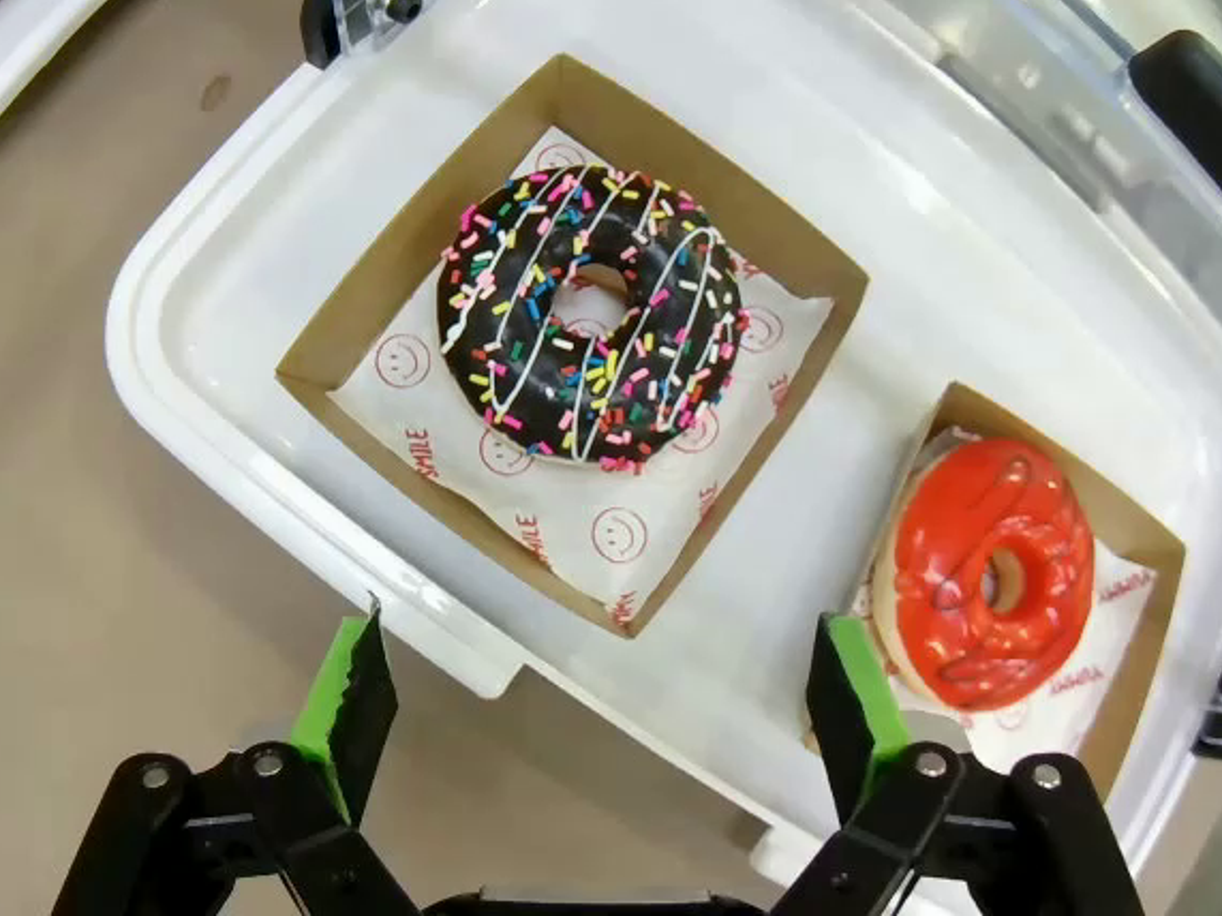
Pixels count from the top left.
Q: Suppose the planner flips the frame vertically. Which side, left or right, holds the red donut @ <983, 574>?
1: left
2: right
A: 2: right
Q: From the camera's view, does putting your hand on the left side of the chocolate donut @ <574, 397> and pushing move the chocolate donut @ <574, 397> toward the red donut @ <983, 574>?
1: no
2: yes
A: 2: yes
